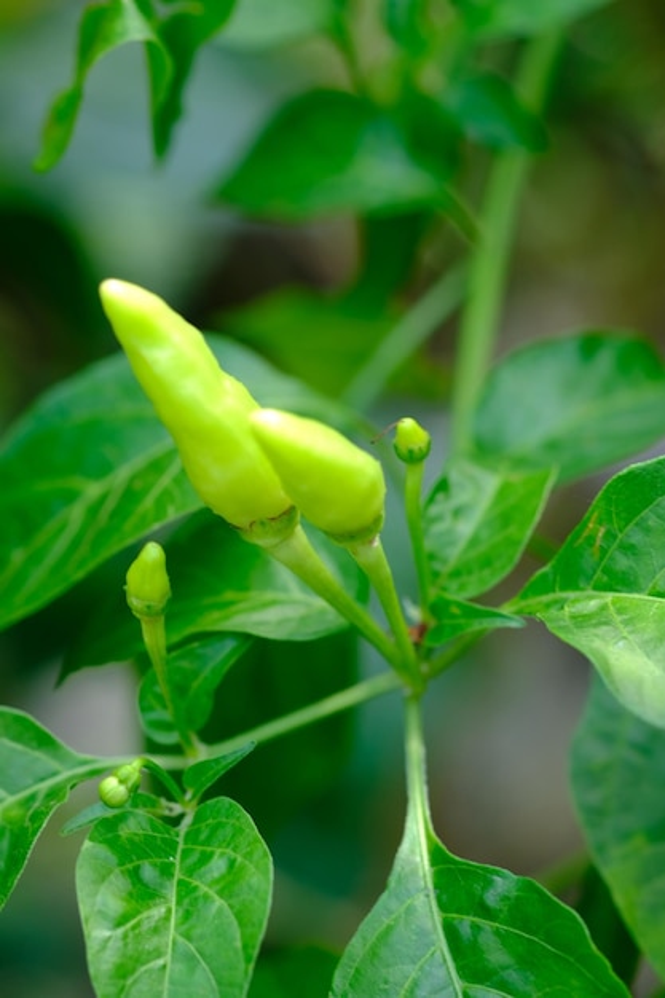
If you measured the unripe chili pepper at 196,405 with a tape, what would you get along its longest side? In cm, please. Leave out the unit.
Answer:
3.2
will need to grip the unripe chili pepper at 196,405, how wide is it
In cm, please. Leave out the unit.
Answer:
1.0
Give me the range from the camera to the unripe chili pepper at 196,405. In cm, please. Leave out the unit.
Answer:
21.9
